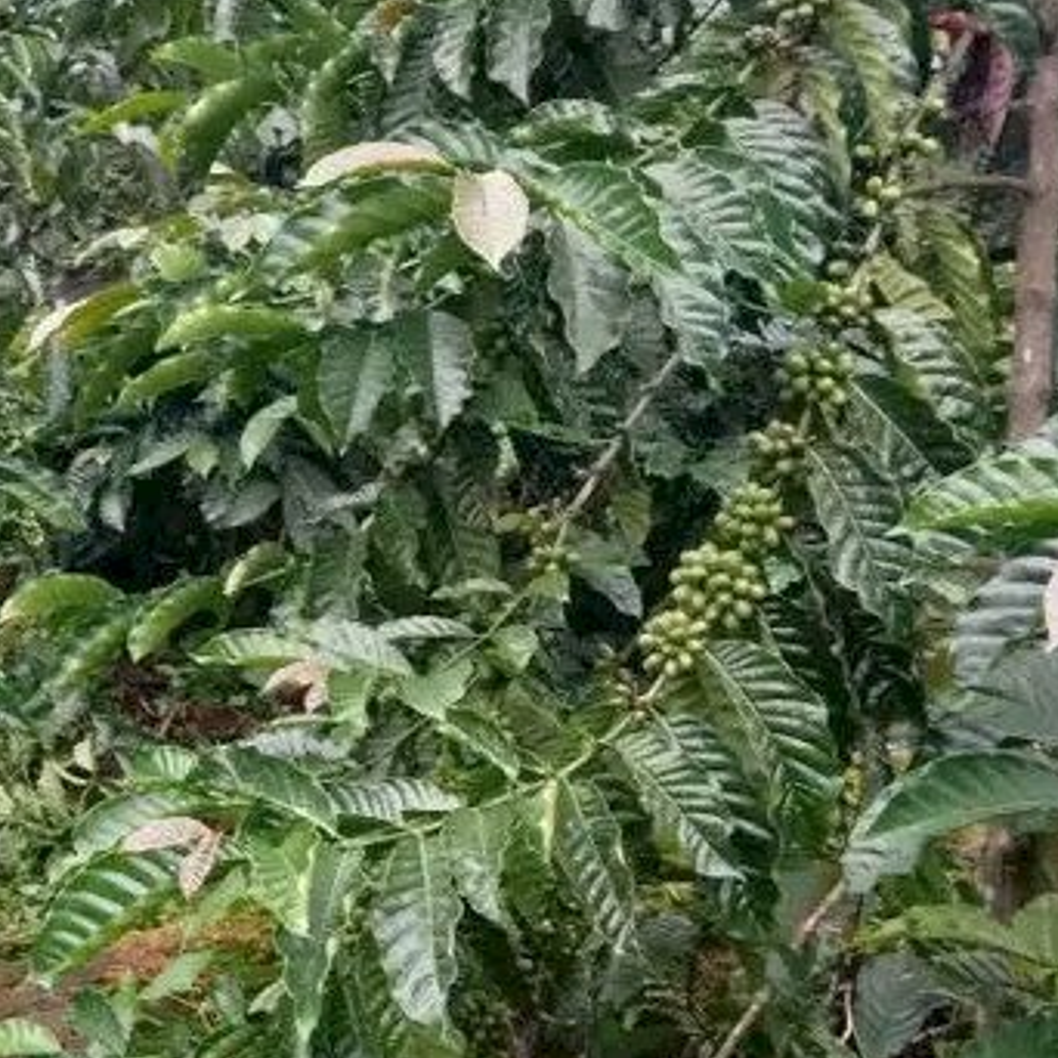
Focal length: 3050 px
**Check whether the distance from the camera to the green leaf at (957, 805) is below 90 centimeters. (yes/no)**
No.

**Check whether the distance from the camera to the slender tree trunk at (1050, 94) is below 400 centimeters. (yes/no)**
Yes.

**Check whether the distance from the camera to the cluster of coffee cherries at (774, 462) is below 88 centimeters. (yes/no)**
No.

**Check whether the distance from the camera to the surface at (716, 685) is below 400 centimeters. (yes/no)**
Yes.

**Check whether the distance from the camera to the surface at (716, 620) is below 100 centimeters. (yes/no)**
No.

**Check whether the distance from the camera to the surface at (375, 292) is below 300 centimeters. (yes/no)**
Yes.

